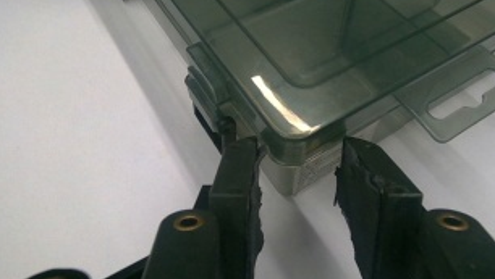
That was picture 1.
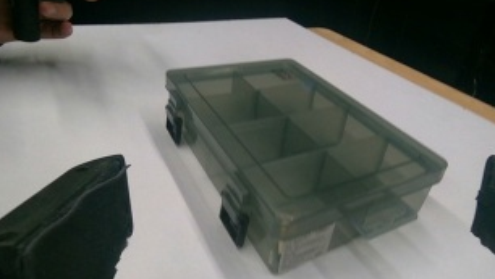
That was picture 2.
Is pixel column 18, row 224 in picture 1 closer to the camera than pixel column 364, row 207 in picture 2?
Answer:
Yep
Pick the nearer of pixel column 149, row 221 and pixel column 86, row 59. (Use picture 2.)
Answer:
Pixel column 149, row 221
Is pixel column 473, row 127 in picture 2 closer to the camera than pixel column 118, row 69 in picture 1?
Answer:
Nope
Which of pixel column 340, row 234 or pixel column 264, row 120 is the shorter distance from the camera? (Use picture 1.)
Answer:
Pixel column 264, row 120
